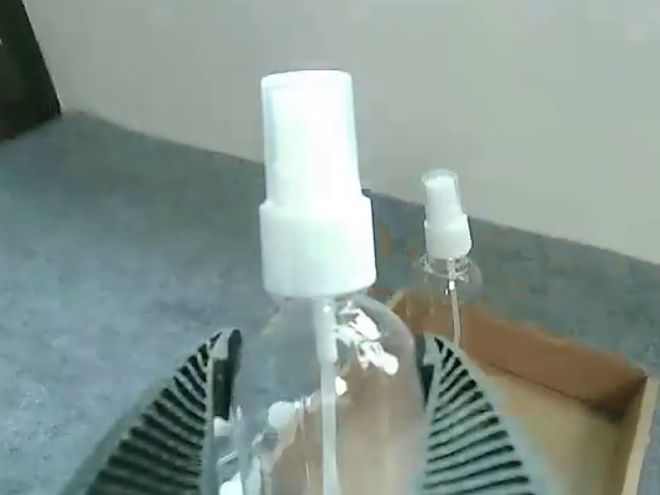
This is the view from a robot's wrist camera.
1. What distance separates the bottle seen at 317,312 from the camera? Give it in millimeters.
105
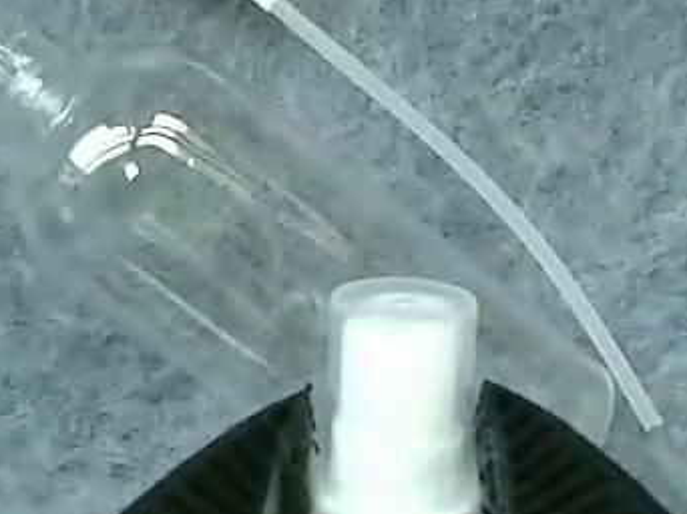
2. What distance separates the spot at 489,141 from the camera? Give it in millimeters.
158
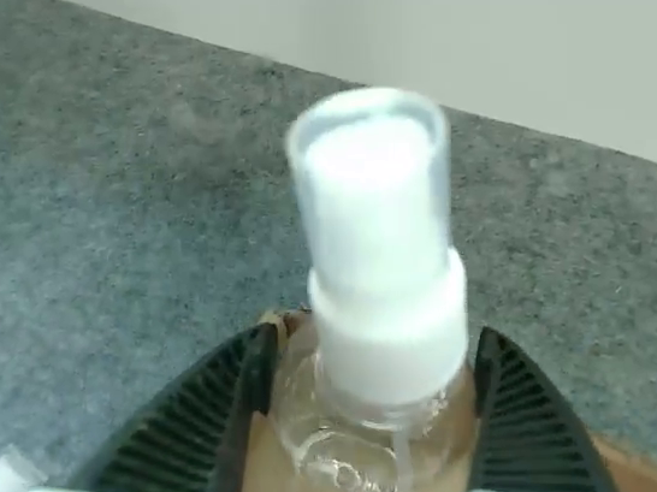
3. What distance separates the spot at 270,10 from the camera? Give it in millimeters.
267
